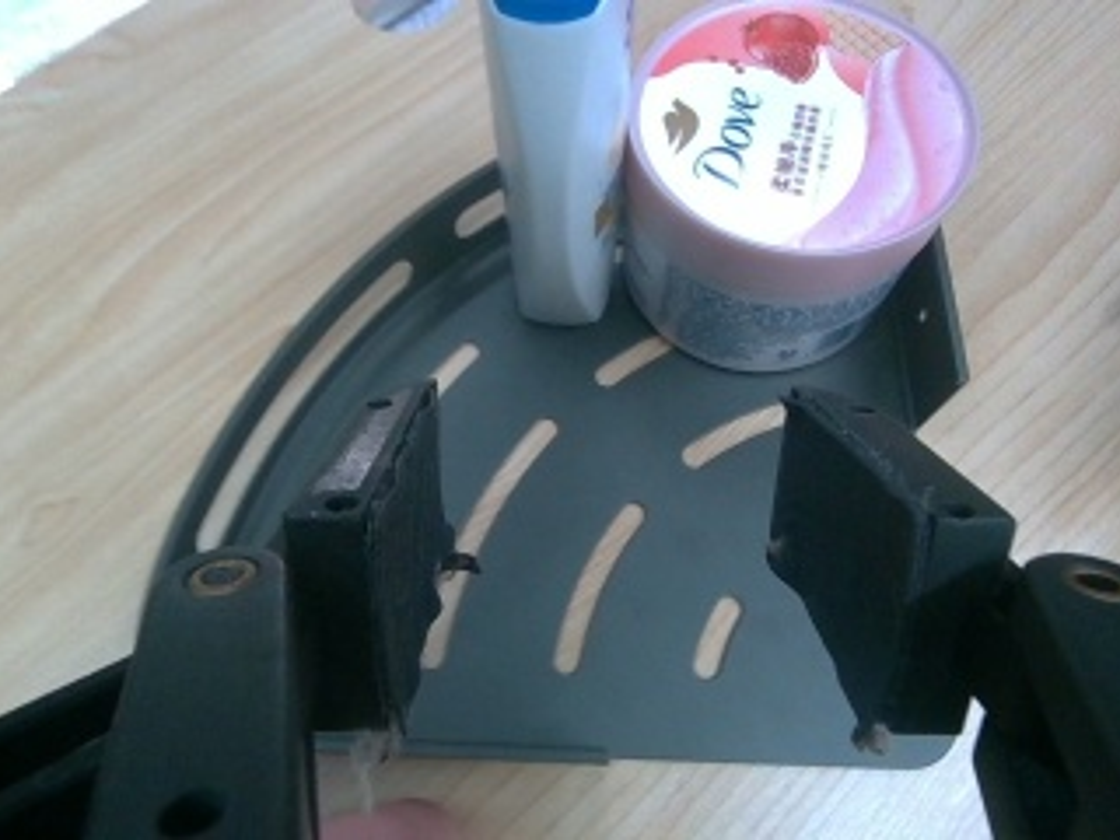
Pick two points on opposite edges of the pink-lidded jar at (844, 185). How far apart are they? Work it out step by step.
Real size ~ 8.8 cm
Edge pixels: (628, 185), (964, 185)
Size in the image = 964 - 628 = 336 px
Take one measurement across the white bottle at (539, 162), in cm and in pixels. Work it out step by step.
Real size ~ 3.0 cm
Edge pixels: (498, 162), (617, 162)
Size in the image = 617 - 498 = 119 px
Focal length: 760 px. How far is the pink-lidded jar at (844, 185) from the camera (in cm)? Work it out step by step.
Depth = focal length * real size / size in the image = 760 * 8.8 / 336 = 19.9 cm
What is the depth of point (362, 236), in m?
0.29
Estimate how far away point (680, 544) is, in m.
0.24
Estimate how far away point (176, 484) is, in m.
0.25
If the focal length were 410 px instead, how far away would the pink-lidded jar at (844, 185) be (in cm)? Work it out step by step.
Depth = focal length * real size / size in the image = 410 * 8.8 / 336 = 10.7 cm
